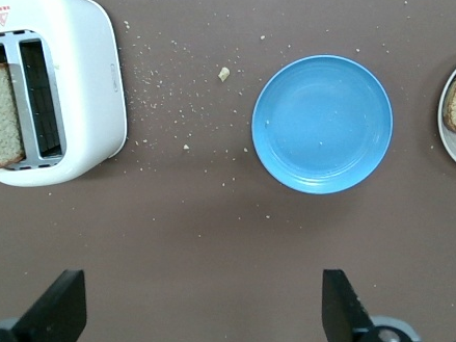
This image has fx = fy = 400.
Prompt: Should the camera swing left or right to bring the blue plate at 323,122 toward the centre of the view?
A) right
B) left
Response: A

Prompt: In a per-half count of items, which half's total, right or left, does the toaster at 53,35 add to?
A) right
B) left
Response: B

